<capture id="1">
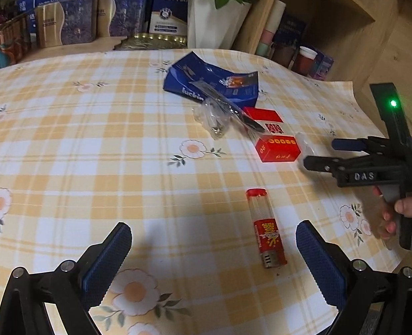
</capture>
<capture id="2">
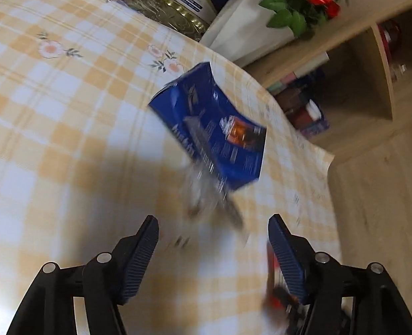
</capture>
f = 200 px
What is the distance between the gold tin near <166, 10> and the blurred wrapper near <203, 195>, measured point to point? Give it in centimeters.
47.6 centimetres.
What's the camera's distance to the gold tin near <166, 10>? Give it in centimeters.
39.4 centimetres.
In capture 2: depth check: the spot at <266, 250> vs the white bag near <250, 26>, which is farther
The white bag near <250, 26>.
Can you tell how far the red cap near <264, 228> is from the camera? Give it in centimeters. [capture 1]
17.8 centimetres.
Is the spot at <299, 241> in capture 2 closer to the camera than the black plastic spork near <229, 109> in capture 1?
Yes.
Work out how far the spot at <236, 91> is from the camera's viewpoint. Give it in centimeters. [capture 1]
30.5 centimetres.
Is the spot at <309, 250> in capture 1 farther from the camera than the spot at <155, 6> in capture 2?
No.
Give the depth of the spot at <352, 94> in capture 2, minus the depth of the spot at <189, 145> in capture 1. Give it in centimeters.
38.3 centimetres.
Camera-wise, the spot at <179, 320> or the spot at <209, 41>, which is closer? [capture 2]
The spot at <179, 320>.
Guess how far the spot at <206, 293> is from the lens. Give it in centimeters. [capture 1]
14.0 centimetres.
